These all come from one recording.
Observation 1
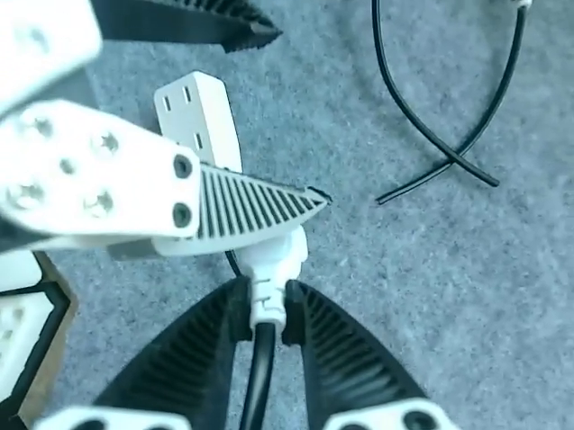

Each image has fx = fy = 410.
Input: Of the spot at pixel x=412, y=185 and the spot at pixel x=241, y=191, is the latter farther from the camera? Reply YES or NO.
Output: NO.
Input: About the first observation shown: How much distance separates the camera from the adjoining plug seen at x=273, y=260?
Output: 12.6 cm.
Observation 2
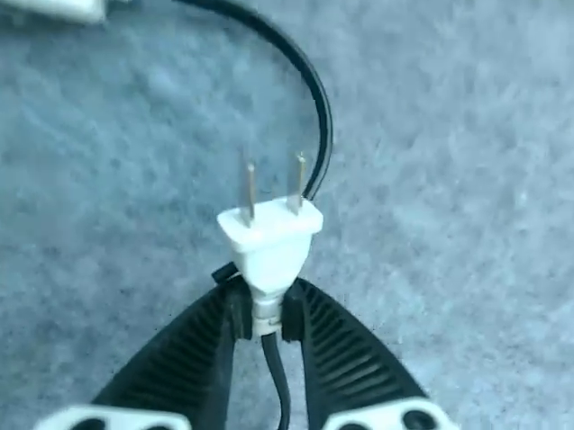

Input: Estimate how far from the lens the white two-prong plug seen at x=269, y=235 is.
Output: 10.4 cm.
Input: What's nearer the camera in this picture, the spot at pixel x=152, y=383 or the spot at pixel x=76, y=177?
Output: The spot at pixel x=152, y=383.
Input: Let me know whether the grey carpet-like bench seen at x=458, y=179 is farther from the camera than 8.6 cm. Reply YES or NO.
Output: YES.
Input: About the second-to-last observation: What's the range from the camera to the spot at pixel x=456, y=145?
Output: 20.9 cm.
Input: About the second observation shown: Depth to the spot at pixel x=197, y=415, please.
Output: 7.8 cm.
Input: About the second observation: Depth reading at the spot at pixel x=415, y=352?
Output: 16.1 cm.
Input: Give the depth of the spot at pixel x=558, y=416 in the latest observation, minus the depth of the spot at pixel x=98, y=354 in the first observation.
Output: -2.7 cm.
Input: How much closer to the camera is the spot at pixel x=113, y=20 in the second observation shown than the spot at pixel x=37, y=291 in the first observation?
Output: 6.1 cm.
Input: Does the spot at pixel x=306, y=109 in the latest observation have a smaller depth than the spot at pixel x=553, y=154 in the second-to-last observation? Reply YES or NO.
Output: YES.
